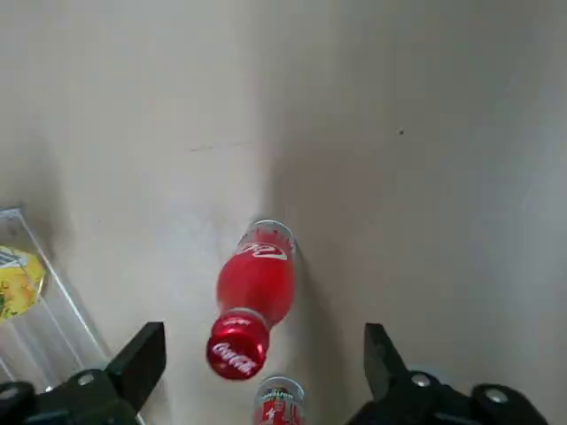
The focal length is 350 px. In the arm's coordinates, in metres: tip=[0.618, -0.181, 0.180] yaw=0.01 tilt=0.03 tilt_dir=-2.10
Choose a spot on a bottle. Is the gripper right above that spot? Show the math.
Bottle: at (257, 279)
Where the gripper would land: (268, 320)
Offset right in the image ≈ -0.010 m
Offset up in the image ≈ 0.006 m
Image right, in the arm's axes = (cos(yaw), sin(yaw)) = (cos(0.01), sin(0.01)) = (1.000, 0.010)
Image up, in the arm's axes = (-sin(yaw), cos(yaw)) = (-0.010, 1.000)
Move = offset right × image right + offset up × image up = -0.010 × (1.000, 0.010) + 0.006 × (-0.010, 1.000) = (-0.010, 0.006) m
Goal = tip + move = (0.618, -0.181) + (-0.010, 0.006) = (0.608, -0.175) m
Length of the move = √((-0.010)² + 0.006²) = 0.012 m
Lined up (within 0.02 m)? 0.012 < 0.02, so yes
